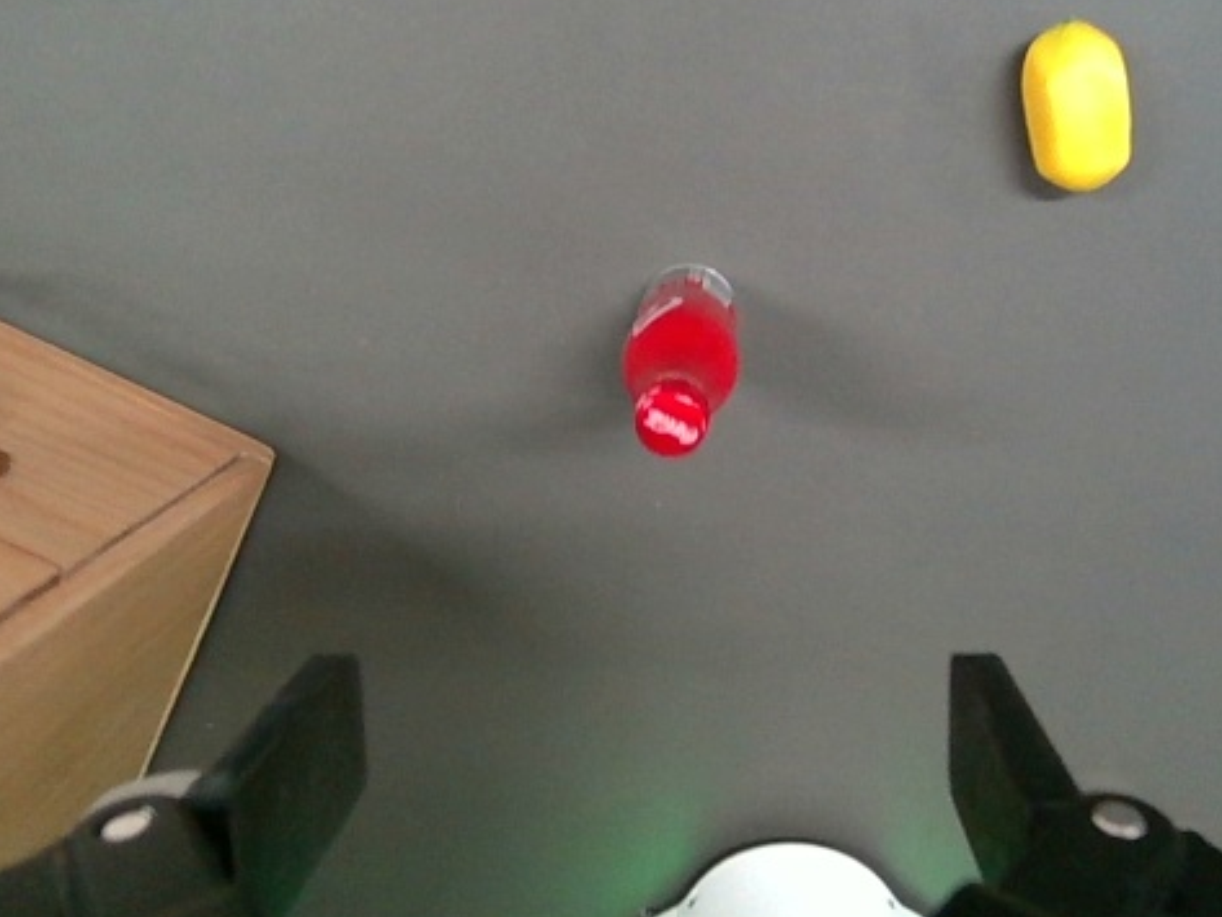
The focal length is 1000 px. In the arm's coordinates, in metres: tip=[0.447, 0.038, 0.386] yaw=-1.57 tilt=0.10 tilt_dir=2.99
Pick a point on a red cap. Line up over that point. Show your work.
Red cap: at (670, 412)
Going straight down, the gripper lands at: (699, 293)
Offset right in the image ≈ -0.008 m
Offset up in the image ≈ -0.024 m
Image right, in the arm's axes = (cos(yaw), sin(yaw)) = (cos(-1.57), sin(-1.57)) = (0.001, -1.000)
Image up, in the arm's axes = (-sin(yaw), cos(yaw)) = (1.000, 0.001)
Move = offset right × image right + offset up × image up = -0.008 × (0.001, -1.000) + (-0.024) × (1.000, 0.001) = (-0.024, 0.008) m
Goal = tip + move = (0.447, 0.038) + (-0.024, 0.008) = (0.423, 0.046) m
Distance to move = √((-0.024)² + 0.008²) = 0.025 m
Already lined up (within 0.02 m)? 0.025 ≥ 0.02, so no
